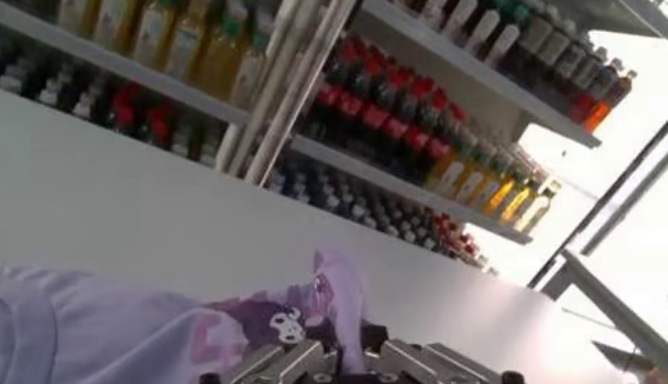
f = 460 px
How much distance separates the camera from the spot at pixel (638,257) in cm? Digits only. 274.0
Depth reading at the spot at pixel (115,104) in cm? Digits only. 102.6
What is the distance between the spot at pixel (115,104) and the spot at pixel (123,187), measured point to point in cm? Digits only. 69.4
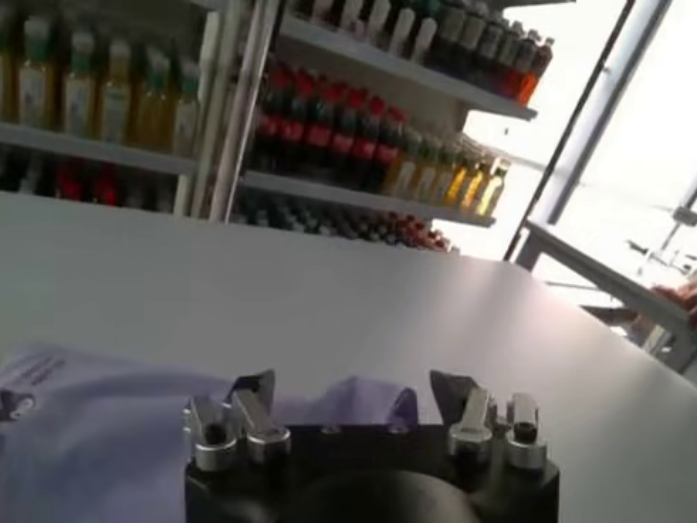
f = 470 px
How much distance separates the camera from the spot at pixel (117,24) in cm? Digits only. 113.3
Depth reading at the spot at pixel (464,37) in cm? Digits only. 128.4
What is the distance between the spot at pixel (117,24) and the spot at pixel (652,162), measured point to point in cm? Digits only. 299.6
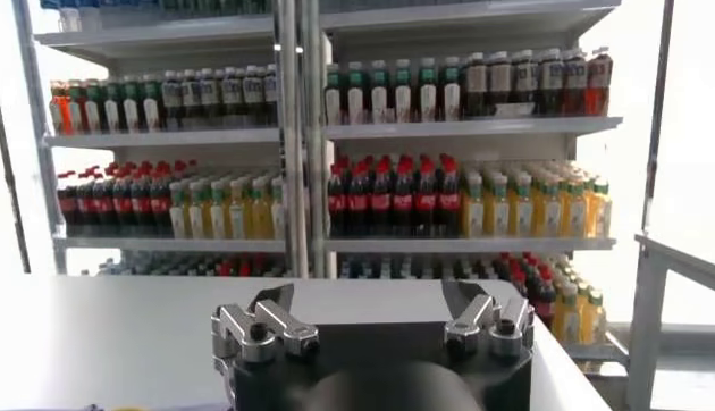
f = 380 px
How much distance separates the camera from the spot at pixel (438,17) in cm? Digits only. 111.4
Depth reading at the spot at pixel (151,351) in cm? Digits only. 48.0
What is the distance between the spot at pixel (438,17) and the spot at pixel (151,351), measured point to point in cm? Digits only. 110.0
